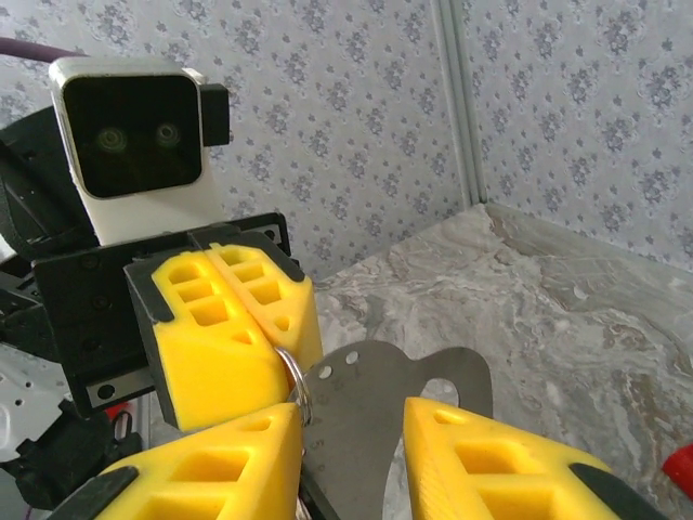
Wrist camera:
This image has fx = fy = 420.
> Tell me the distance between the spot at (x=661, y=433) and the spot at (x=578, y=501). Use cm.
44.4 cm
> Say whether the spot at (x=627, y=277) is located less than 80 cm from the camera that shot this.
Yep
> What distance is the spot at (x=578, y=501) from the camera at (cm)?
5.5 cm
> please estimate depth for the spot at (x=122, y=475)
Use cm.
6.3 cm
